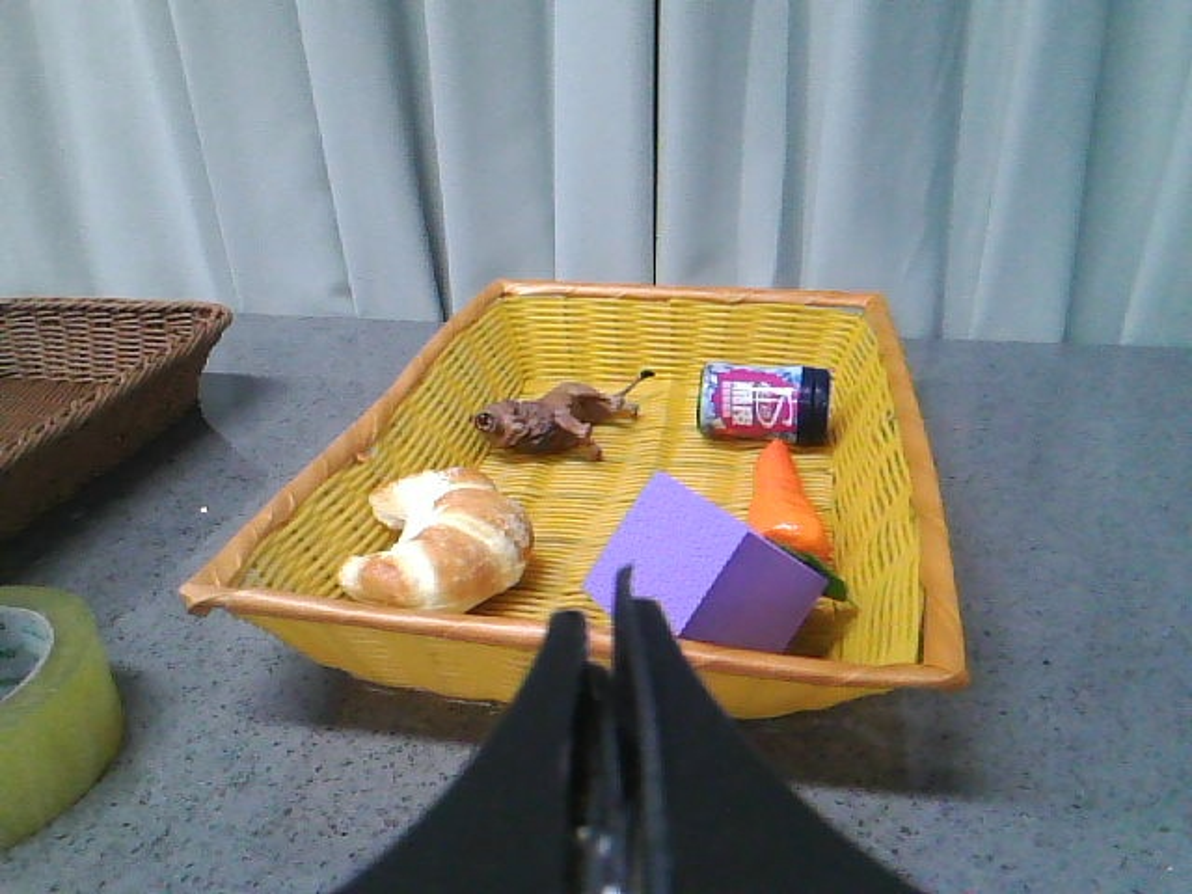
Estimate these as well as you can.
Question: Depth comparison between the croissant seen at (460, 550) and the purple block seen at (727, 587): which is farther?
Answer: The croissant

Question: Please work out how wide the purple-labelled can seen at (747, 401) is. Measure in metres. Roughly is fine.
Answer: Roughly 0.04 metres

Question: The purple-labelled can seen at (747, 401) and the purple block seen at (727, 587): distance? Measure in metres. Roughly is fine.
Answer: Roughly 0.23 metres

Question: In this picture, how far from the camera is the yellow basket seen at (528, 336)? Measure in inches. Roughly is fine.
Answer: Roughly 26 inches

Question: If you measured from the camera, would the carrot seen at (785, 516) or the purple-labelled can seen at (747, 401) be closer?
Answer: The carrot

